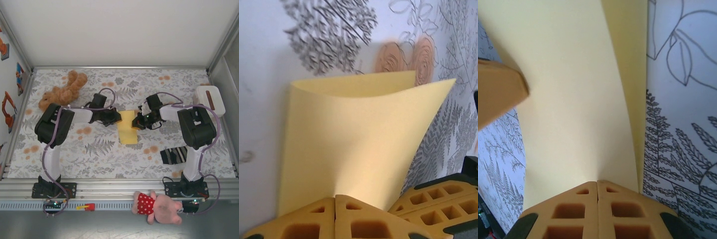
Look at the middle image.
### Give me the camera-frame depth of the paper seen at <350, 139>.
The depth is 8.9 centimeters.

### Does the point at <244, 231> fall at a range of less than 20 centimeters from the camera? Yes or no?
yes

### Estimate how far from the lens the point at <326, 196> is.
8.9 centimeters from the camera.

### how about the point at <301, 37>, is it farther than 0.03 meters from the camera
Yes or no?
yes

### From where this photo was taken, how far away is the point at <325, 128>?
About 7.6 centimeters.

